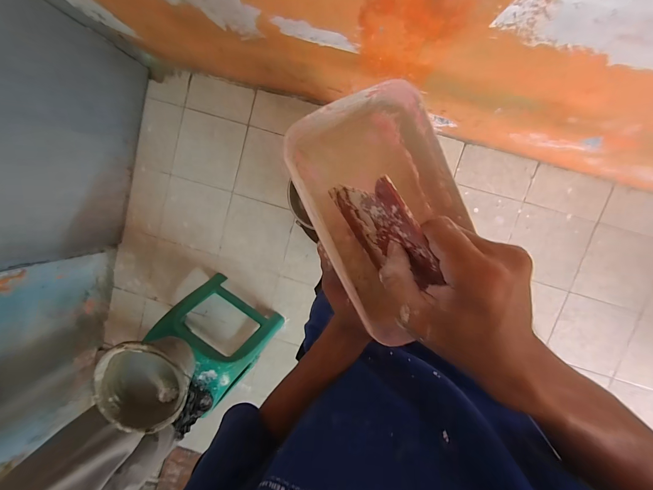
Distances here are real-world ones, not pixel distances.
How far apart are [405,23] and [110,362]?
105.3 centimetres

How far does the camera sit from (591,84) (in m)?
0.609

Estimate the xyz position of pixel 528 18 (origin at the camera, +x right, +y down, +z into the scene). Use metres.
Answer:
(0.328, -0.368, 0.478)

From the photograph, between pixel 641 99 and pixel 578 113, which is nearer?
pixel 641 99

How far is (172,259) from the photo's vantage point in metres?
1.369

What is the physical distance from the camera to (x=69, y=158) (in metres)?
1.164

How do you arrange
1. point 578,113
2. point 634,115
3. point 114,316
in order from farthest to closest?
point 114,316
point 578,113
point 634,115

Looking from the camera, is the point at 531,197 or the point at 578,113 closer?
the point at 578,113

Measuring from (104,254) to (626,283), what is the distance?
7.305 feet

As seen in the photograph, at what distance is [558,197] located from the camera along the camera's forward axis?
1.212m

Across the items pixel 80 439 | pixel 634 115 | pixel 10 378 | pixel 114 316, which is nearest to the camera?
pixel 634 115

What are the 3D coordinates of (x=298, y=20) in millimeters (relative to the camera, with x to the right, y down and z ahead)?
(-64, -522, 685)

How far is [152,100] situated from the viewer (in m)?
1.319

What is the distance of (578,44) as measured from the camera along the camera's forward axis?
0.501 m

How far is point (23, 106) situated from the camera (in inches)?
40.32

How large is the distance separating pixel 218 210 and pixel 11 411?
1031 mm

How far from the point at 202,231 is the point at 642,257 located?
1.871 m

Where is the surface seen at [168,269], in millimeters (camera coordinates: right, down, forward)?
(-740, 116, 1380)

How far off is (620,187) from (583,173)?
144mm

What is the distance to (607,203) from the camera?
119.1 centimetres

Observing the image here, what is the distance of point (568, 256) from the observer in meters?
1.176

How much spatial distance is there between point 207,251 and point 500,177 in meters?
1.296

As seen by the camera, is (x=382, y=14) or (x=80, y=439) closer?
(x=382, y=14)
